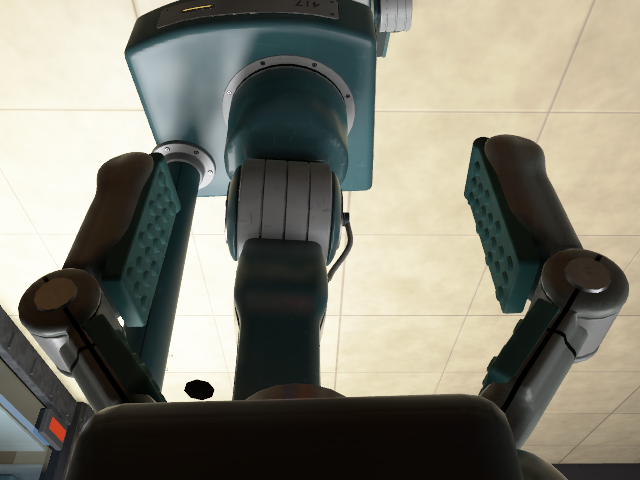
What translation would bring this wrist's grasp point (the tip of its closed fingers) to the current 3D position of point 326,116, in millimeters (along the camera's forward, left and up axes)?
(497, -7, 123)

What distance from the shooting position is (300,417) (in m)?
0.04

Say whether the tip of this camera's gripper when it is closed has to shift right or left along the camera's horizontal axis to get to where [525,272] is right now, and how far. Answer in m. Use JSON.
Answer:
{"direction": "right", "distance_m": 0.034}

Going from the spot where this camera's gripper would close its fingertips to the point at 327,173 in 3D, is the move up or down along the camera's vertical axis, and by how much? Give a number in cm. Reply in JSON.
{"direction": "up", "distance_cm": 5.4}

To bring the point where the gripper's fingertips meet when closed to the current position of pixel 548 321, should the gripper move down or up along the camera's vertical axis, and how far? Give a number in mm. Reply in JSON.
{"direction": "down", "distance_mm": 25}

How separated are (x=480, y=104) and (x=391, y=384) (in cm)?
199.1

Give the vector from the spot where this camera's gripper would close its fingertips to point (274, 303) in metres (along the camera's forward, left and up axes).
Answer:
(0.346, 0.038, -0.065)

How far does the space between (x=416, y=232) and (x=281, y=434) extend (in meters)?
2.19

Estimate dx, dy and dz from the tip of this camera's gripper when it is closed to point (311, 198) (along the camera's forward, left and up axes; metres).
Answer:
(0.425, 0.008, 0.027)

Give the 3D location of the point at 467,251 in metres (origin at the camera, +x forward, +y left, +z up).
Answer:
(2.293, -0.602, -0.047)

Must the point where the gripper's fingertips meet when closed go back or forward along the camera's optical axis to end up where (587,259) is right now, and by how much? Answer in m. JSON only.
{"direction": "back", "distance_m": 0.030}

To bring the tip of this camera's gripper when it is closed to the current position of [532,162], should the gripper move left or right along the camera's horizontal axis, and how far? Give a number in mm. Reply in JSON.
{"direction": "right", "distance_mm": 41}

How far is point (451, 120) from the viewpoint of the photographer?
177.1cm

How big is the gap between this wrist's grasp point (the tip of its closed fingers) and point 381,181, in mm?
1881

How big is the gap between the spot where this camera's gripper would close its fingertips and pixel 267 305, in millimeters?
354

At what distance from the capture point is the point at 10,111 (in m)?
1.73

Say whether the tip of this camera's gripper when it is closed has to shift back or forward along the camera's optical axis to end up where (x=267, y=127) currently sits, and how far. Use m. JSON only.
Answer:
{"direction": "forward", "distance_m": 0.487}

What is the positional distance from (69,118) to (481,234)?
1.87 meters

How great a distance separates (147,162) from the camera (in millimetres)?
113

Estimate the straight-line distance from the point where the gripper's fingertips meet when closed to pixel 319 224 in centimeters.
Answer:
42.4
